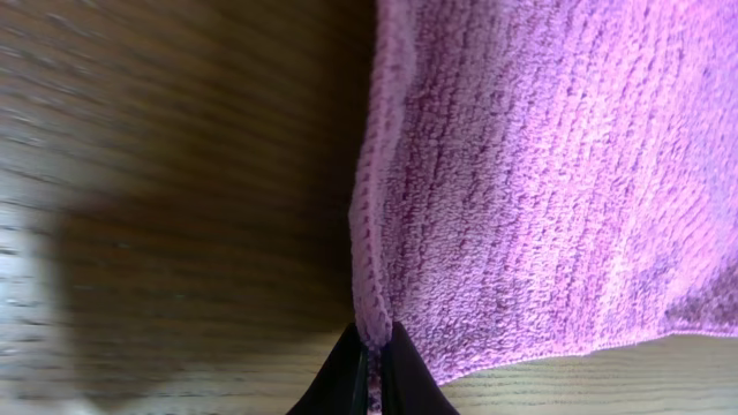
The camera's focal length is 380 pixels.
### Which lies at the greater depth: the surface at (494, 248) or the surface at (239, 363)? Reply in plain English.
The surface at (494, 248).

### Order the surface at (519, 395) and the surface at (701, 241) by distance to the camera: which is closest? Reply in plain English.
The surface at (519, 395) is closer.

### Distance from camera to the surface at (486, 201): does it exceed 240 millimetres? Yes or no?
No.

### distance camera the surface at (348, 360)
Reply in plain English.
It's roughly 71 millimetres from the lens.

### Is the camera more than 220 millimetres away from the surface at (480, 189)? Yes or no?
No.

### Compute the norm of the vector from the surface at (486, 201) to the surface at (494, 248). Reply in plain English.
I get 16 millimetres.

